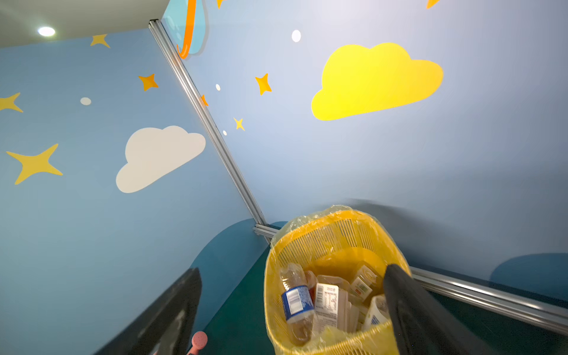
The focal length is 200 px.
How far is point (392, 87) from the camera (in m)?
0.356
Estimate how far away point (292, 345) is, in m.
0.299
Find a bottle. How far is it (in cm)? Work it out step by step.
Position in the image: (296, 300)
Opposite edges: (283, 306), (312, 301)
Size in the image = sqrt((312 - 283)^2 + (306 - 301)^2) = 29 px
Physical size ≈ 5.1 cm
Depth = focal length * physical size / size in the image = 200 * 5.1 / 29 = 35.2 cm
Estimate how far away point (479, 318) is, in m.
0.444
